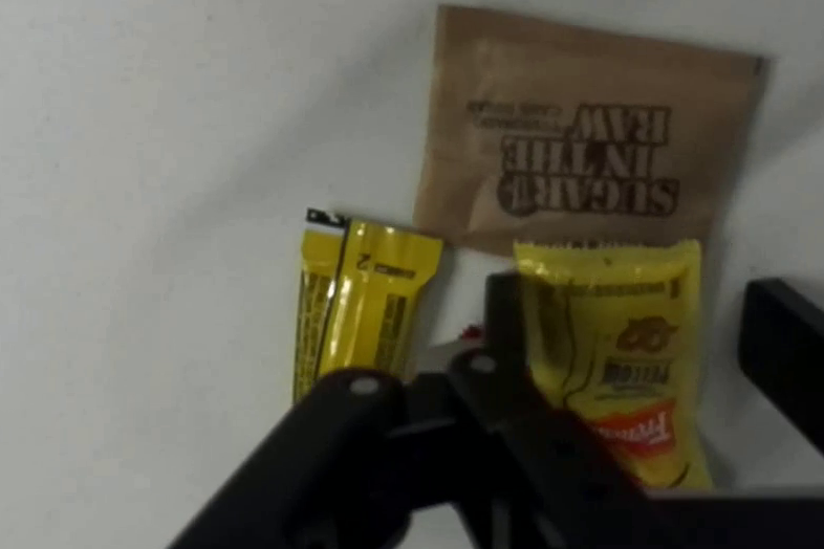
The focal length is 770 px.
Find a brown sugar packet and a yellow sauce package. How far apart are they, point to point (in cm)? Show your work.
Brown sugar packet: pixel (586, 125), depth ≈ 15.6 cm
Yellow sauce package: pixel (367, 261), depth ≈ 16.7 cm
Difference in the image plane ≈ 5.4 cm
Depth difference = 16.7 − 15.6 = 1.1 cm
Straight-line distance = √(difference in the image plane² + depth difference²) = √(5.4² + 1.1²) = 5.5 cm
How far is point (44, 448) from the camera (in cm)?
19.6
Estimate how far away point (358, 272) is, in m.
0.167
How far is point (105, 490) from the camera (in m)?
0.199
